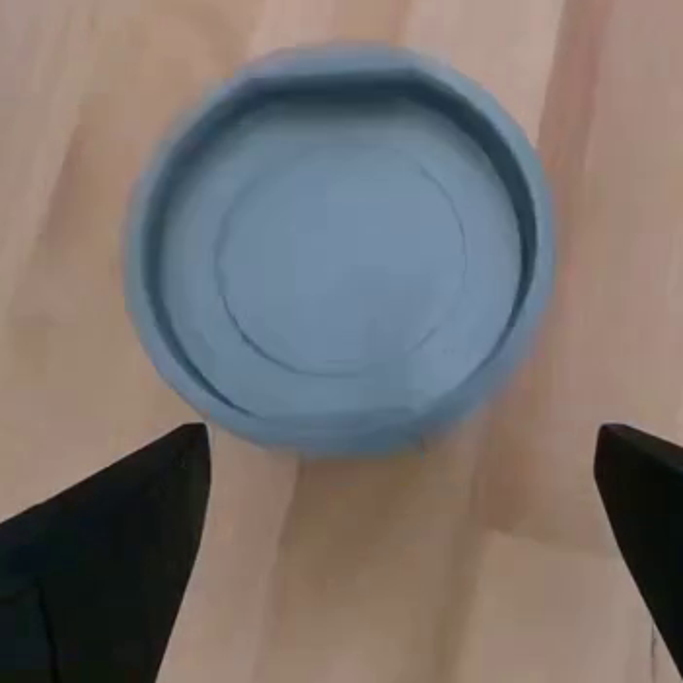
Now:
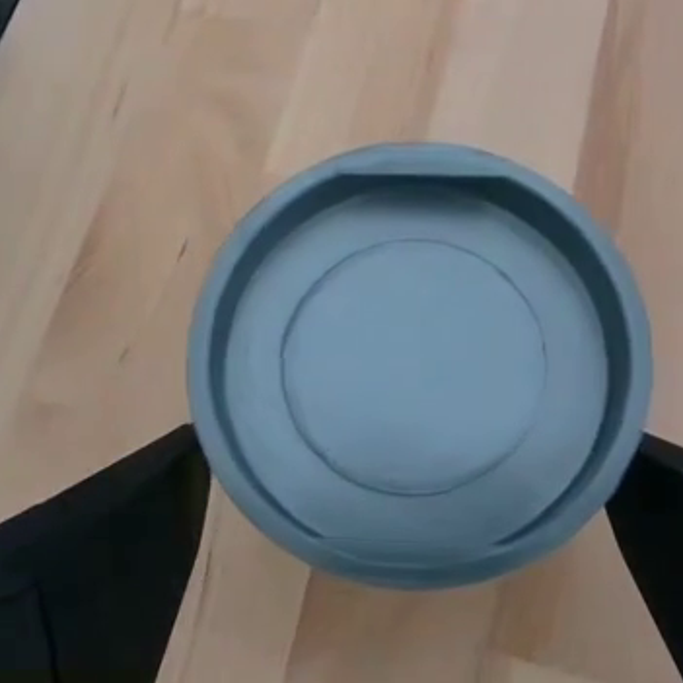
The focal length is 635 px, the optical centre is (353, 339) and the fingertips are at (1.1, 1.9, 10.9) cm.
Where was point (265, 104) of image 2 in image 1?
[239, 13]
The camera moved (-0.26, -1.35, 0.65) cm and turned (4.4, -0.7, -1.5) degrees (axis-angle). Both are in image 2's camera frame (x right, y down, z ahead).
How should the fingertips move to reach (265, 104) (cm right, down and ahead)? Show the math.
Same point in image 1: (239, 13)
Lens distortion: small
Without the rotation = (239, 13) rotated by (-4.4, 0.7, 1.5) degrees = (258, 70)
Shift in y = 70 - 104 = -34 px
Pixels from centre = 70 - 339 = -269 px
Depth = (focal length · move down - pixels from centre · move ahead) / shift = (635 · (-1.35) - (-269) · 0.65) / (-34) = (-857.25 - (-174.85)) / (-34) = -682.4 / (-34) = 20.1 cm
Right of the camera = (x - centre x) · depth / focal length = (265 - 353) · 20.1 / 635 = -2.8 cm
Down from the camera = (y - centre y) · depth / focal length = (104 - 339) · 20.1 / 635 = -7.4 cm
Offset = (right, down, depth) - fingertips = (-2.8, -7.4, 20.1) - (1.1, 1.9, 10.9) = (-3.9, -9.3, 9.2) cm
Would closing now pinch that exact spot? no
